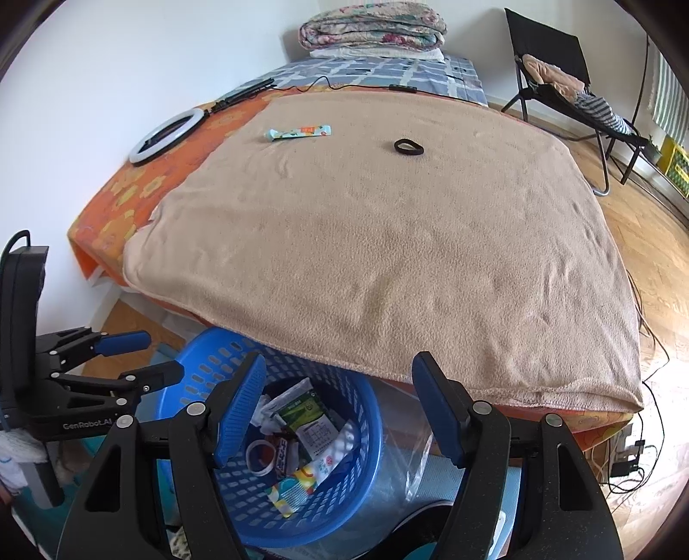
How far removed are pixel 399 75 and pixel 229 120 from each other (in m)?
0.583

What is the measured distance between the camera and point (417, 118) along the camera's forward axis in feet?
1.239

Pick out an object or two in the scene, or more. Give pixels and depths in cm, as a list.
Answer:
- basket (203, 366): 28.6 cm

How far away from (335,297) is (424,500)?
41.0 cm

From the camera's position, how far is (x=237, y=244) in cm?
25.9

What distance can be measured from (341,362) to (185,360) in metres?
0.195

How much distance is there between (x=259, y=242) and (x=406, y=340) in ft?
0.551

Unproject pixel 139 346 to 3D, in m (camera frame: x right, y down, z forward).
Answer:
(-0.181, 0.055, 0.187)

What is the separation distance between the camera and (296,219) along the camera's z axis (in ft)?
0.865

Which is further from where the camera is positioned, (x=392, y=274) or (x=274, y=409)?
(x=274, y=409)

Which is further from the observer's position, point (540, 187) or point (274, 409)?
point (274, 409)

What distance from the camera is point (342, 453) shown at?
1.056 ft

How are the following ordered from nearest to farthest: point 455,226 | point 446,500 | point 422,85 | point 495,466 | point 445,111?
point 495,466
point 455,226
point 446,500
point 445,111
point 422,85

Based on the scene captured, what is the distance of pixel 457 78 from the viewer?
629 millimetres

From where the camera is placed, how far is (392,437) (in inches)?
15.86

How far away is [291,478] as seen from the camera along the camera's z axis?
9.54 inches

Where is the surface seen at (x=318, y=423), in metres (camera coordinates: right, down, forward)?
(-0.032, 0.210, 0.368)

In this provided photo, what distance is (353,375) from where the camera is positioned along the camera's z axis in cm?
23.2
